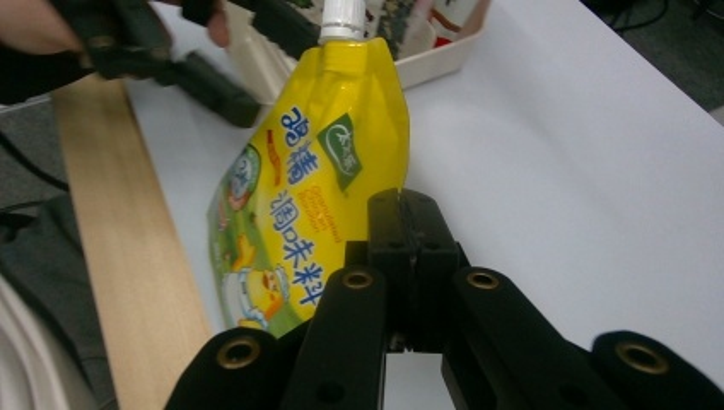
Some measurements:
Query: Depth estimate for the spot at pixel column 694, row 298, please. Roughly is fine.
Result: ~28 cm
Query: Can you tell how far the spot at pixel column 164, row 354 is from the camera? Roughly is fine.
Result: ~27 cm
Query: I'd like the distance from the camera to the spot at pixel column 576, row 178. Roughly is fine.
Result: ~33 cm
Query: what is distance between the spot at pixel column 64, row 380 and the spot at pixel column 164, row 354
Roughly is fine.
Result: ~8 cm
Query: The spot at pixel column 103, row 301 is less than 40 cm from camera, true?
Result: Yes
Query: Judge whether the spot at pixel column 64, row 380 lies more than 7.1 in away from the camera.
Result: Yes
